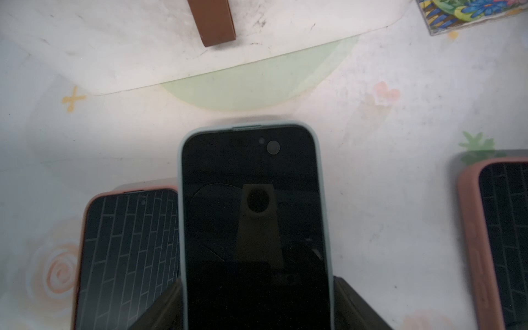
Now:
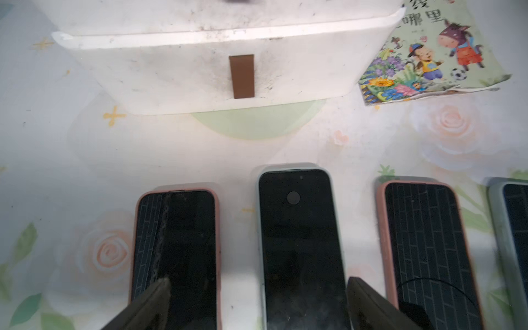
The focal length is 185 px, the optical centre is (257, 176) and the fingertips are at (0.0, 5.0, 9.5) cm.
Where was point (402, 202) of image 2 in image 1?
[517, 199]
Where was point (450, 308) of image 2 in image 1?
out of view
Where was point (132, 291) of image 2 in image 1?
[75, 320]
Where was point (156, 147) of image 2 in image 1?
[117, 134]
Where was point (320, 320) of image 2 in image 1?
out of view
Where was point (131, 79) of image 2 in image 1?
[56, 36]
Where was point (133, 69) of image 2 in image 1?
[46, 15]
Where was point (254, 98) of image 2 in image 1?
[242, 46]
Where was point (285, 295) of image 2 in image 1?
out of view
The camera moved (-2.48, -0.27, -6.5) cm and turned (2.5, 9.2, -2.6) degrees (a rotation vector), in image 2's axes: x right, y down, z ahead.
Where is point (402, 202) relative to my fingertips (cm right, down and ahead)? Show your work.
Match in image 1: (517, 199)
Lens distortion: small
Without the rotation = (517, 199) rotated by (-2.5, -9.2, 2.6) degrees = (445, 212)
Disparity in x = 445 − 402 = 43 px
Pixels from centre = 445 − 257 = 188 px
Depth = (focal length × move right − pixels from centre × move ahead) / disparity = (185 × (-2.48) − 188 × (-6.5)) / 43 = (-458.8 − (-1222)) / 43 = 763.2 / 43 = 17.7 cm
Right of the camera ≈ 13.9 cm
Down from the camera ≈ 2.3 cm
From the fingertips = (right, down, depth) − fingertips = (13.9, 2.3, 17.7) − (0.0, 5.0, 9.5) = (13.9, -2.7, 8.2) cm
Between the fingers? no
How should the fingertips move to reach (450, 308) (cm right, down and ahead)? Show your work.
Match in image 1: out of view, so can't triangulate
Depth ≈ 15.7 cm
Right of the camera ≈ 16.5 cm
Down from the camera ≈ 10.5 cm
From the fingertips = (right, down, depth) − fingertips = (16.5, 10.5, 15.7) − (0.0, 5.0, 9.5) = (16.5, 5.5, 6.2) cm
Between the fingers? no
